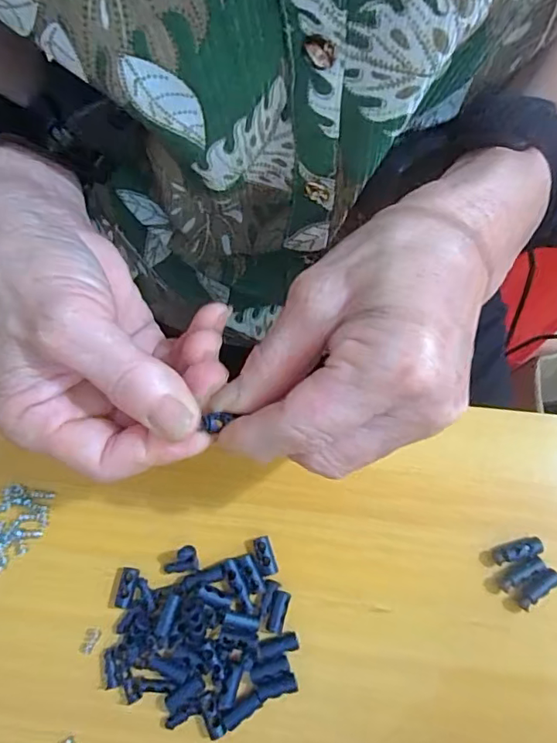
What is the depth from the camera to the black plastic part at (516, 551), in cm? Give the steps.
Opposite edges: (490, 558), (542, 542)
Real span across the view ≈ 2.6 cm
Span in pixels = √((542 − 490)² + (558 − 542)²) = 54 px
Focal length ≈ 520 px
Distance from the camera = focal length × real span ÷ span in pixels = 520 × 2.6 ÷ 54 = 25.0 cm
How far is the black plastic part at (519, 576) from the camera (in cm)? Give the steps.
Opposite edges: (499, 587), (540, 558)
Real span across the view ≈ 2.4 cm
Span in pixels = √((540 − 499)² + (587 − 558)²) = 50 px
Distance from the camera = focal length × real span ÷ span in pixels = 520 × 2.4 ÷ 50 = 25.0 cm
